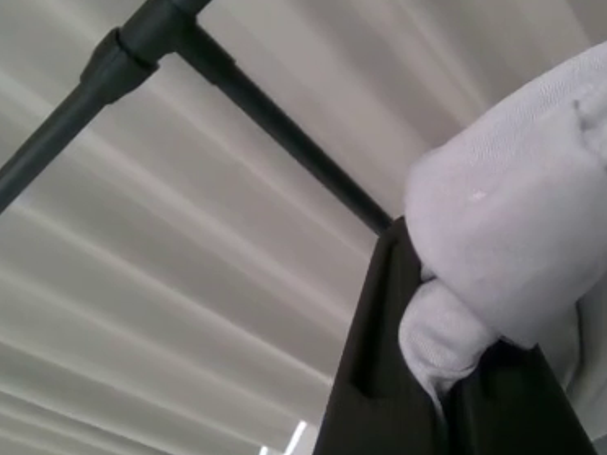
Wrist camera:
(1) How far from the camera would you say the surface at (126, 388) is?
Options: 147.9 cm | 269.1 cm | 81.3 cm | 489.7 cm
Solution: 147.9 cm
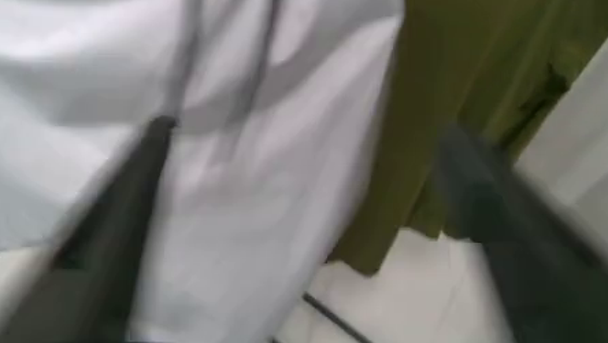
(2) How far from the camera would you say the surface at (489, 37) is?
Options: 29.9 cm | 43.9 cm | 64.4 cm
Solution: 43.9 cm
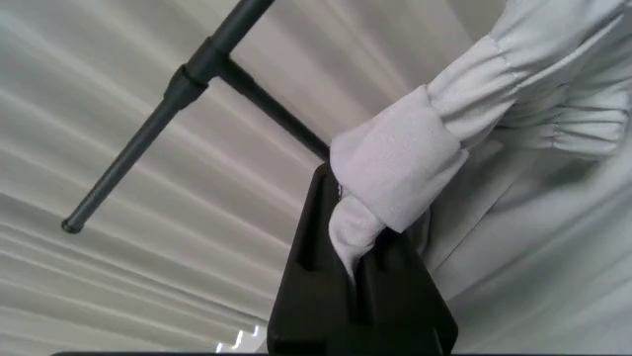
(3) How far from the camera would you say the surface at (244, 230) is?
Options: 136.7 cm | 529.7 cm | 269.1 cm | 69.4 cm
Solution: 136.7 cm
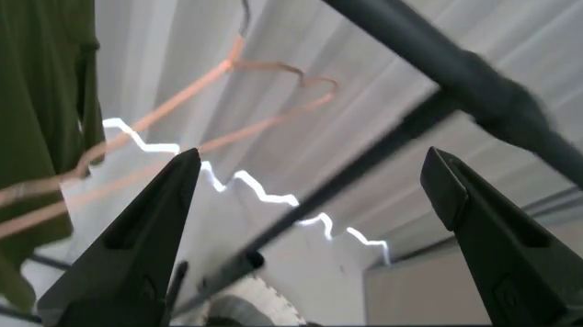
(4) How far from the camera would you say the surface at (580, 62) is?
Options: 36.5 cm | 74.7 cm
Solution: 74.7 cm
